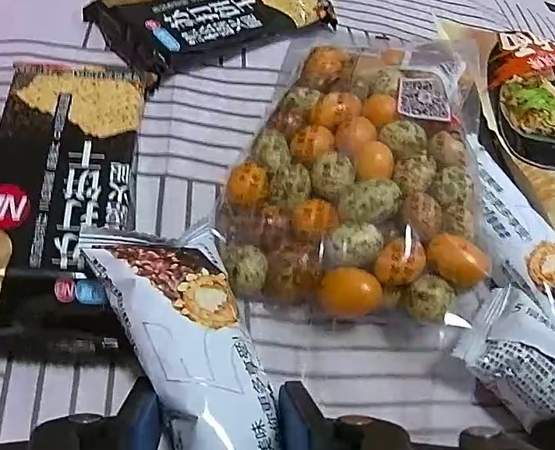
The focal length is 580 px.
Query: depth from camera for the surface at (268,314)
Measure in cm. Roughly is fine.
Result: About 19cm from the camera.
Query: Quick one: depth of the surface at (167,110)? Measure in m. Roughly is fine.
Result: It's about 0.23m away.
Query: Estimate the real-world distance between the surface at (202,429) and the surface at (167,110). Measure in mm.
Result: Close to 143mm.
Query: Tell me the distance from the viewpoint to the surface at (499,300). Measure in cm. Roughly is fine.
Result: About 18cm from the camera.
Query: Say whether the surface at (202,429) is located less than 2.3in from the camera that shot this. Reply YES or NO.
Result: NO
